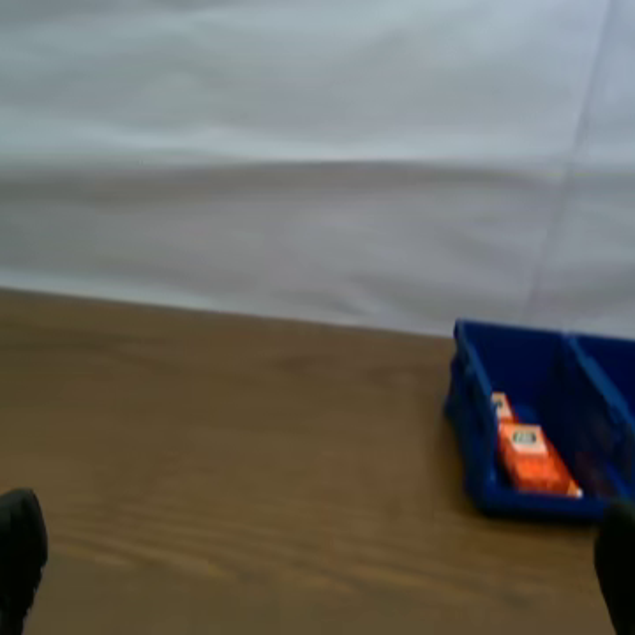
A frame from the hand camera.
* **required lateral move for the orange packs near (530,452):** Right
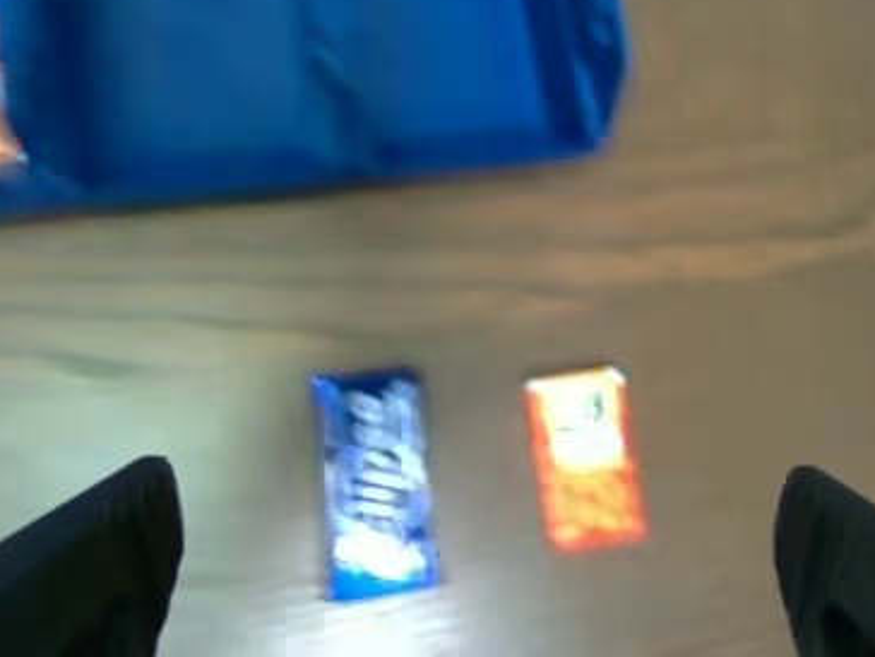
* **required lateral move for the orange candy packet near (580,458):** Right
